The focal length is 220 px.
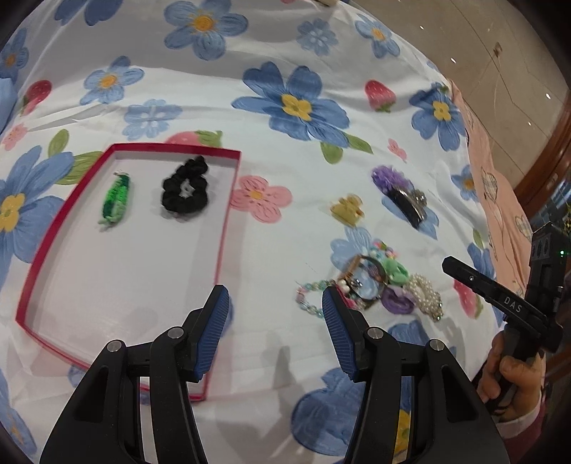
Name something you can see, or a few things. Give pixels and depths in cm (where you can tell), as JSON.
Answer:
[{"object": "red-rimmed white tray", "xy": [224, 199], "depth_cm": 26.3}, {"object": "green hair tie", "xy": [116, 201]}, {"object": "pink cloth", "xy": [500, 186]}, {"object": "black scrunchie", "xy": [186, 188], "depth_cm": 24.5}]

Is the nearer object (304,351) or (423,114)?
(304,351)

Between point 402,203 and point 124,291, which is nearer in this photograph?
point 124,291

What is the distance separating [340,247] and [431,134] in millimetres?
598

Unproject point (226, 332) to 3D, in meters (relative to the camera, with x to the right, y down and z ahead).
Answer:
(-0.042, 0.084, 0.173)

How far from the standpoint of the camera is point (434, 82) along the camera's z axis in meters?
0.469

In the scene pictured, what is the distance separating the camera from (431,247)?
326 mm

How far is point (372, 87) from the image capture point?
0.487 meters

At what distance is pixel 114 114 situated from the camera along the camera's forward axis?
282mm

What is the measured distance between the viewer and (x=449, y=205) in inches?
19.59

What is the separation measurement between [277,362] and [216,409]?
0.227ft

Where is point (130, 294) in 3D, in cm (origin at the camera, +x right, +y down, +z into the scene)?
(-13.6, 5.6, 16.9)

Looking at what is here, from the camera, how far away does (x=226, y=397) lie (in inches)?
5.23

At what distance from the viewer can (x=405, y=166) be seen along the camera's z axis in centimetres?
50.1

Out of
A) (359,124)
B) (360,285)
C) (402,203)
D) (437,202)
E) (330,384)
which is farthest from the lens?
(359,124)

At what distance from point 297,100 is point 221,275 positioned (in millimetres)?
435

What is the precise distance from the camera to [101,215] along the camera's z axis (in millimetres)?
205

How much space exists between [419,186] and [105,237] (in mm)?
636
